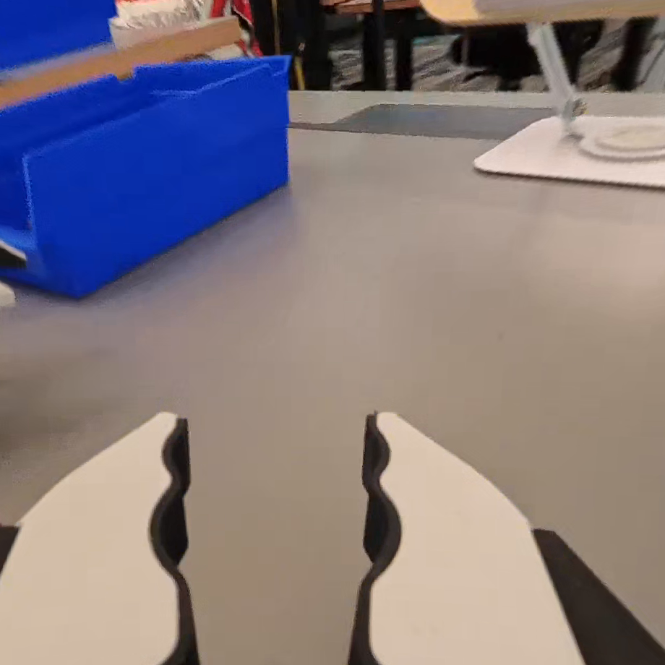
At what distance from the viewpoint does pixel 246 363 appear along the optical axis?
0.339 meters

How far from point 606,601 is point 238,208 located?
526mm

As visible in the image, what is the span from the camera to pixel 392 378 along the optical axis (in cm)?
31.0

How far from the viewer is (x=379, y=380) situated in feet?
1.019

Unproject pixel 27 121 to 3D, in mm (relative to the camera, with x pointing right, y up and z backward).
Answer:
(-293, 191, -584)

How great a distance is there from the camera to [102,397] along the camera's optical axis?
321 mm

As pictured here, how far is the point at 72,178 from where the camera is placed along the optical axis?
408 millimetres

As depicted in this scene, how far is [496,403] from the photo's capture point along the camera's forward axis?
0.284m

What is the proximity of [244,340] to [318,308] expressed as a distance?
55mm

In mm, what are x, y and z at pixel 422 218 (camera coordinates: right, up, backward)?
(66, 81, -498)

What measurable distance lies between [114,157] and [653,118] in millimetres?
489

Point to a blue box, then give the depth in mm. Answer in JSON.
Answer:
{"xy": [126, 174], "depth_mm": 447}

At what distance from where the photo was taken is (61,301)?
17.23 inches

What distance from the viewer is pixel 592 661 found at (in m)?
0.067
